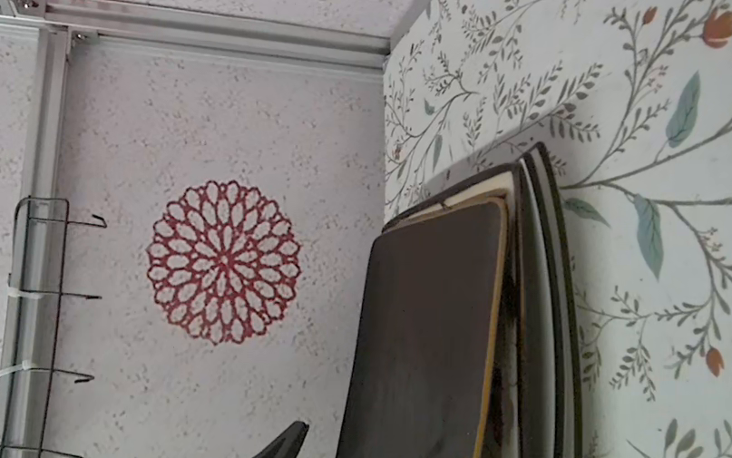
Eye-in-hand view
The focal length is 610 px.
[request] Looking at this photo, what's the depth of the point at x=580, y=259? I need it in cm.
[reply] 36.4
[request] Estimate how far the point at x=202, y=323 lies from the point at x=580, y=259 in the physical scene. I need it in cm.
[reply] 40.3
[request] distance from camera to the point at x=707, y=62? I need it in cm.
[reply] 29.4
[request] Quick sanity check: the point at x=572, y=50 more than 60 centimeters out from the camera? (Y/N)
[reply] N
